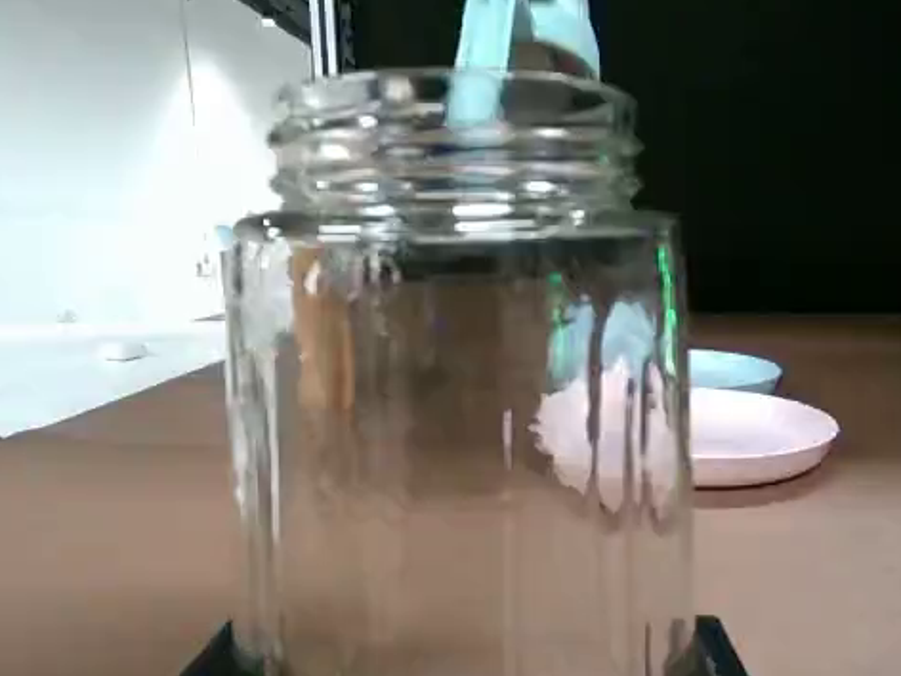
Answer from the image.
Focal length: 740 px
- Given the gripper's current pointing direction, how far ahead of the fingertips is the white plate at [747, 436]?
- 342 mm forward.
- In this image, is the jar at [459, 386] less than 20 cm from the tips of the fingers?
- yes
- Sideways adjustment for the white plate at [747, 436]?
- Just about 155 mm right.
